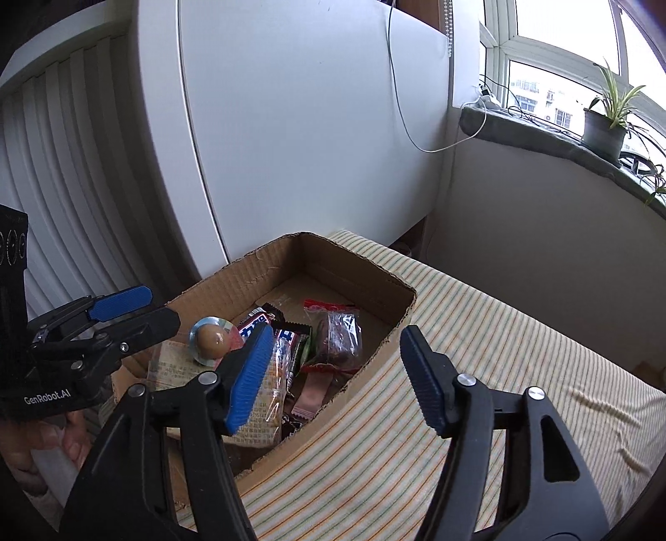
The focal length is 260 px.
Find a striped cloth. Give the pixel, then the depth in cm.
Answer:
[500, 354], 21.9 cm

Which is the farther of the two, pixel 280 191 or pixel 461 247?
pixel 461 247

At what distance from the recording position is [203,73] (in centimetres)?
16.3

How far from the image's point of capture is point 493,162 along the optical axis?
0.527 metres

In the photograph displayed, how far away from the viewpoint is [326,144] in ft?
1.058

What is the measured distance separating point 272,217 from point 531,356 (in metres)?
0.352

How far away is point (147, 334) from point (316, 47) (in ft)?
1.090

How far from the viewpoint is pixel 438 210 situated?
72.8 cm

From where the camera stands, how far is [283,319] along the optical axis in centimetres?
25.6

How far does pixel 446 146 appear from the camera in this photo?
23.51 inches

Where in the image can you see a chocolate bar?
[254, 323]

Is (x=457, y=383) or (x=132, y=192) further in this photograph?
(x=132, y=192)

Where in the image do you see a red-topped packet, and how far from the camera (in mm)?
(337,333), 213 mm

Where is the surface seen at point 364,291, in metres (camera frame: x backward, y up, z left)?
(-0.269, -0.030, -0.031)

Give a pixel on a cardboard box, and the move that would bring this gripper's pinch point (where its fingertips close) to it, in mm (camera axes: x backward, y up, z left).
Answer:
(258, 271), offset (-154, 28, 87)

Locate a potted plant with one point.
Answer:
(604, 125)

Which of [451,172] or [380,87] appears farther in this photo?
[451,172]

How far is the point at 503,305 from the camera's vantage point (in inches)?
10.53

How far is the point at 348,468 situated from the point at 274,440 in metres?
0.066

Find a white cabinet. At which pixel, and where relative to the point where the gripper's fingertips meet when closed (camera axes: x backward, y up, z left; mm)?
(312,146), offset (-177, 187, 29)

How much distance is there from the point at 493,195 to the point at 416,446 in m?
0.632

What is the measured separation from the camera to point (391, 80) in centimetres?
34.8

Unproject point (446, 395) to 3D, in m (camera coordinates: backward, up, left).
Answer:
(-0.067, -0.042, -0.035)
